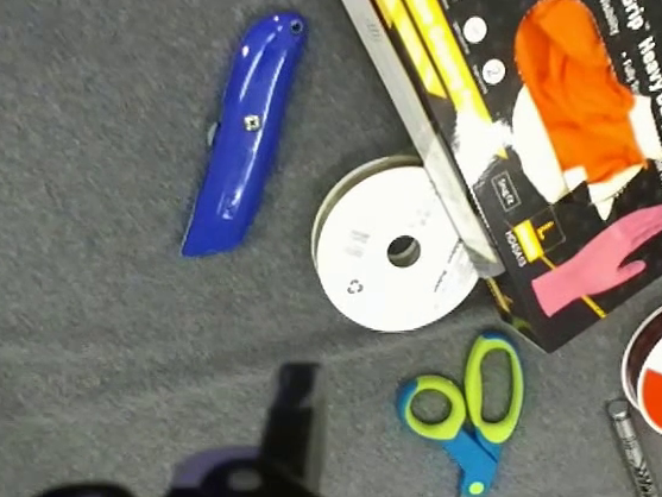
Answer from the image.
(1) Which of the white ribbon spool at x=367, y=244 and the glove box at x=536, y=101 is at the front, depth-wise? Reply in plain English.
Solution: The glove box is closer.
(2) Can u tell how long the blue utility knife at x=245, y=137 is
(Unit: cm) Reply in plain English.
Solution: About 13.3 centimetres, I think.
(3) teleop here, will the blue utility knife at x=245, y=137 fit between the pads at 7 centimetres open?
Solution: yes
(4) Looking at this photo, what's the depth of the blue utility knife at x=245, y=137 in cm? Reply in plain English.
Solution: I'd estimate 45.6 centimetres.
